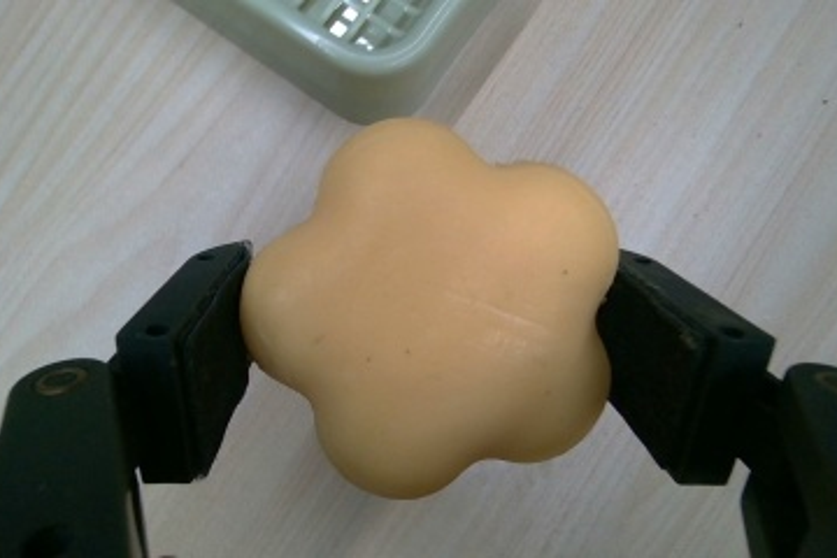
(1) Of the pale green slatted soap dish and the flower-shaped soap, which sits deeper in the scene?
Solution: The pale green slatted soap dish.
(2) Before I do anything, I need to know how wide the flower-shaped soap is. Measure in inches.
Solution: 2.3in.
